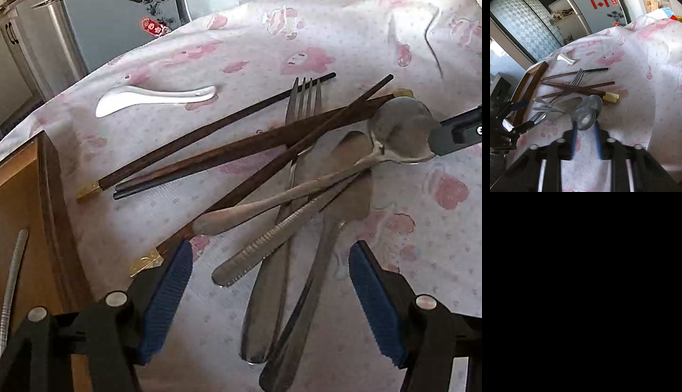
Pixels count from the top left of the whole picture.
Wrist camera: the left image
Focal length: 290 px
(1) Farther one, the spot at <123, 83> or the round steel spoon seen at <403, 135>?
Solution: the spot at <123, 83>
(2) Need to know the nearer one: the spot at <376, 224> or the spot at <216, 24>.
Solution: the spot at <376, 224>
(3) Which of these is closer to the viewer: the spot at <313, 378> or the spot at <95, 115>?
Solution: the spot at <313, 378>
